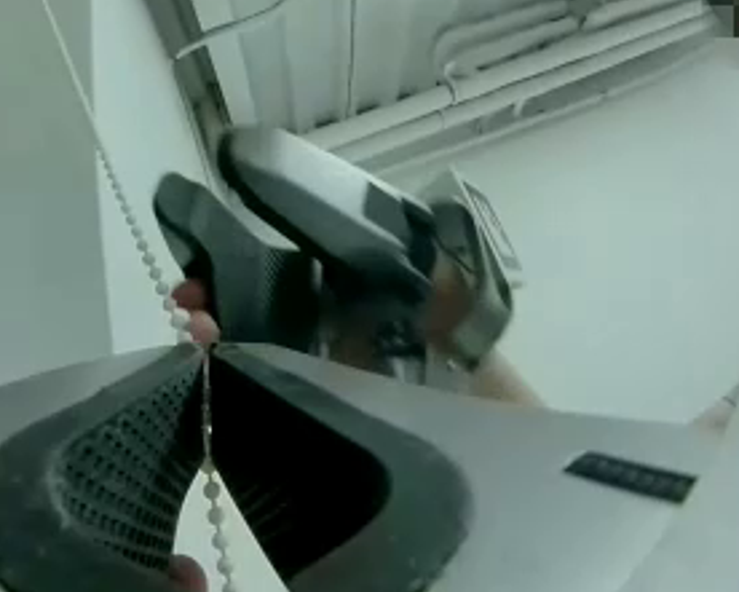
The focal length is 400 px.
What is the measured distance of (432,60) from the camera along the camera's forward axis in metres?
1.894

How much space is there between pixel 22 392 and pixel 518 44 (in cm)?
216.1

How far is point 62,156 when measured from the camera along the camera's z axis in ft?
0.779

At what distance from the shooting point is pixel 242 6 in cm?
113.2

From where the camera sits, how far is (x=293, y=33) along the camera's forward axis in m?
1.370

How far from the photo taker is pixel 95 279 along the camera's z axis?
8.87 inches

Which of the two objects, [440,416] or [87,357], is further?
[87,357]

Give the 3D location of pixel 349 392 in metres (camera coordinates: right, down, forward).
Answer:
(-0.004, 0.021, 0.094)

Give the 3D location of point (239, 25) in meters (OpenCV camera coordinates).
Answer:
(-0.341, -0.792, 0.987)

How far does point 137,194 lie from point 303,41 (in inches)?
56.32

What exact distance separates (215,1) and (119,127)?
857mm

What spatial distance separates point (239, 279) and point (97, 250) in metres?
0.138

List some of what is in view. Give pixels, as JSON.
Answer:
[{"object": "bead chain", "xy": [127, 226]}]

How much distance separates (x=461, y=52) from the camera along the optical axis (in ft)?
5.494

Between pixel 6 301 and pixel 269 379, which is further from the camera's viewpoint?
pixel 6 301

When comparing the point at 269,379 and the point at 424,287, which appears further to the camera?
the point at 424,287

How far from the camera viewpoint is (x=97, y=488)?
0.069 m

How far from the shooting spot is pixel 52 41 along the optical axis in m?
0.259
